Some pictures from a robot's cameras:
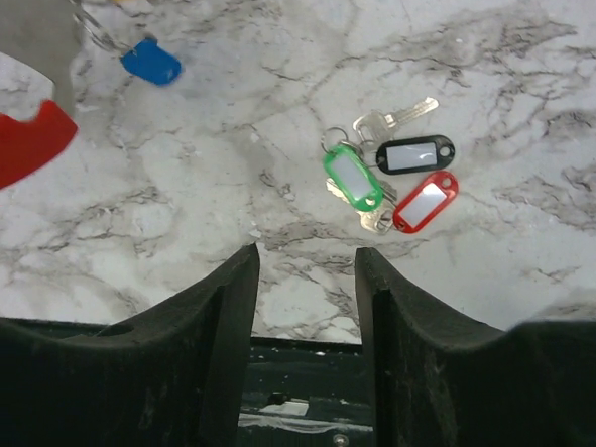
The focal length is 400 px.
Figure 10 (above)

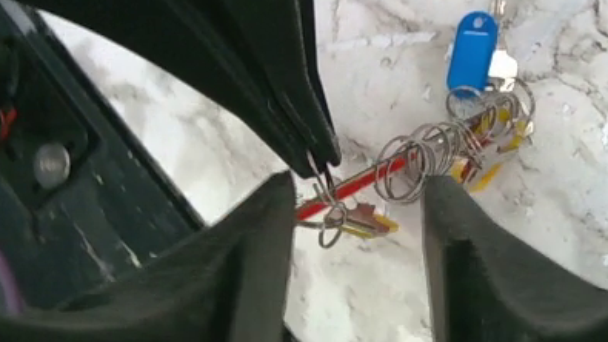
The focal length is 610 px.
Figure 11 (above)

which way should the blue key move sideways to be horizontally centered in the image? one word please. left
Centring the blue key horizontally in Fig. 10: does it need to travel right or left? right
